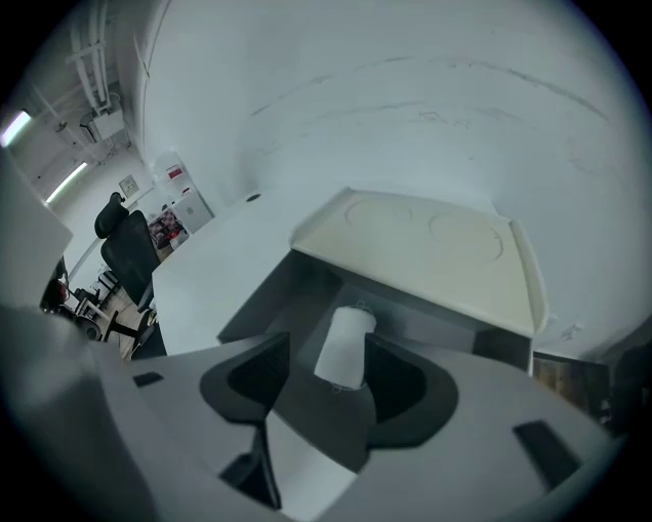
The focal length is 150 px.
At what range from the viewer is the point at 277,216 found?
0.373 m

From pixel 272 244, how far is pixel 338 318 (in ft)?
0.727

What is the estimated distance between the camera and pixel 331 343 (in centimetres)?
10.9

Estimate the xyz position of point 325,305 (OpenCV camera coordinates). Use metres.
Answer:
(-0.001, 0.053, 0.181)

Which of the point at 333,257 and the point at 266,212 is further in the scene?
the point at 266,212

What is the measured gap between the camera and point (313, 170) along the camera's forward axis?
0.457m

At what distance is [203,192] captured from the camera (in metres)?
1.068

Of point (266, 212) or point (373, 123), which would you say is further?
point (266, 212)

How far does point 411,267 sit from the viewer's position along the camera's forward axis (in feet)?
0.362

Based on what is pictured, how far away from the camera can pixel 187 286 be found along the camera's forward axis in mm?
270

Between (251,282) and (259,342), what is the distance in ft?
0.606

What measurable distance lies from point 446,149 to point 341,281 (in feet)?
1.163

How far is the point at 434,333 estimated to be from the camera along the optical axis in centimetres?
12.4

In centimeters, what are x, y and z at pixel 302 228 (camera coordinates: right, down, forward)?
(-2.5, -3.6, 16.5)

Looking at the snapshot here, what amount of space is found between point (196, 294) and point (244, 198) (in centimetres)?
49.5

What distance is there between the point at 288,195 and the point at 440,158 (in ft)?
1.395

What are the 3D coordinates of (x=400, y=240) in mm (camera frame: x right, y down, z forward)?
(67, -18, 130)

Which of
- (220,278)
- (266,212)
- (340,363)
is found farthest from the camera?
(266,212)

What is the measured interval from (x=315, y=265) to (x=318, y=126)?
403 millimetres

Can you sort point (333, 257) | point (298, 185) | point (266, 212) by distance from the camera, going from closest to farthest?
point (333, 257), point (266, 212), point (298, 185)

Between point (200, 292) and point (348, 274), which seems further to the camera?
point (200, 292)

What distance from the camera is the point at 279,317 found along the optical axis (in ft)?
0.571

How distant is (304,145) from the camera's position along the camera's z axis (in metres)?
0.403
